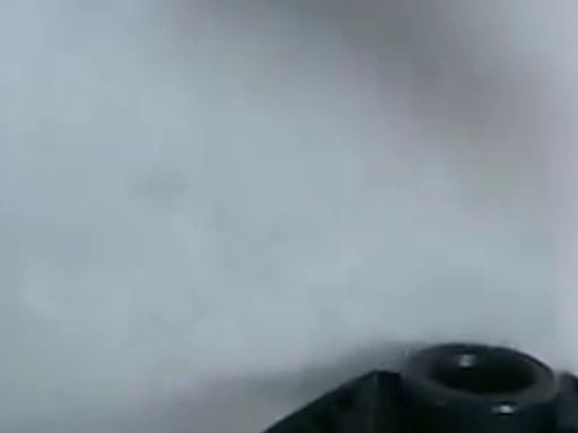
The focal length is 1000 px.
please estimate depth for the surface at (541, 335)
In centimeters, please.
Approx. 13.8 centimeters
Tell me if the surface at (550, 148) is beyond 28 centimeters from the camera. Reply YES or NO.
NO
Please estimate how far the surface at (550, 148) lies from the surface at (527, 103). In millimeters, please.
Approx. 7 millimeters
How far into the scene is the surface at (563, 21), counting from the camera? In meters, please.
Approx. 0.125 meters
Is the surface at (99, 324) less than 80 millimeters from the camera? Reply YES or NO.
NO
